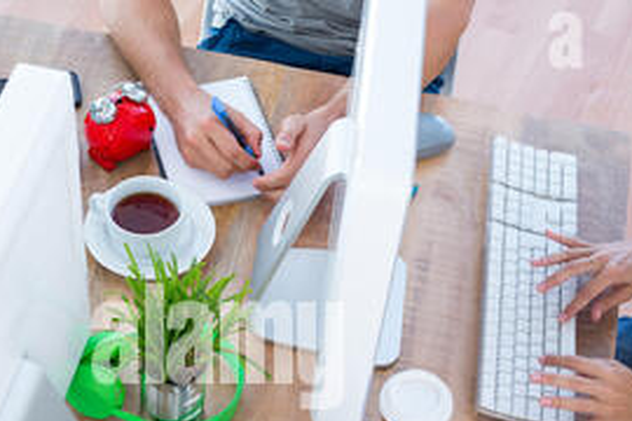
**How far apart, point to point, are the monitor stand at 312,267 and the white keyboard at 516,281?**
0.24 meters

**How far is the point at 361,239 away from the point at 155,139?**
0.51 meters

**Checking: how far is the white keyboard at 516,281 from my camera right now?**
1.58 meters

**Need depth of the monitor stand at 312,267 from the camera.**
1.51 meters

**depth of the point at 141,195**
1.56 meters

